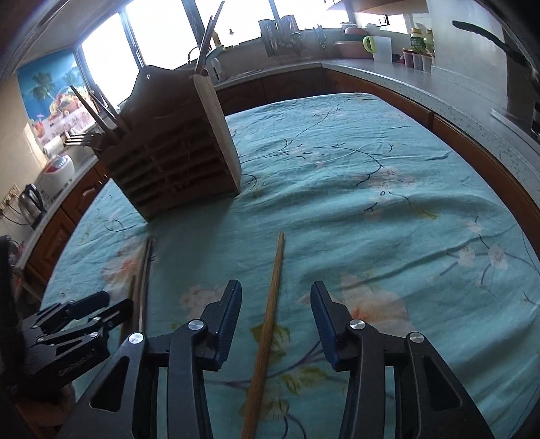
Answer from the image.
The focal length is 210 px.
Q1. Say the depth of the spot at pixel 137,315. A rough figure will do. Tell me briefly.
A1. 148 mm.

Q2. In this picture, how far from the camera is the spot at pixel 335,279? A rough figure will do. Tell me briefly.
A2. I'd say 135 mm.

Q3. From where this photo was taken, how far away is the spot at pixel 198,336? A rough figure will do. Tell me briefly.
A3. About 67 mm from the camera.

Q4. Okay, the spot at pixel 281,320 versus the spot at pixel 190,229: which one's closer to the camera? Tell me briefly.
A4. The spot at pixel 281,320 is nearer.

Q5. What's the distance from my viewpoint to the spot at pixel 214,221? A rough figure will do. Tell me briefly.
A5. 206 mm from the camera.

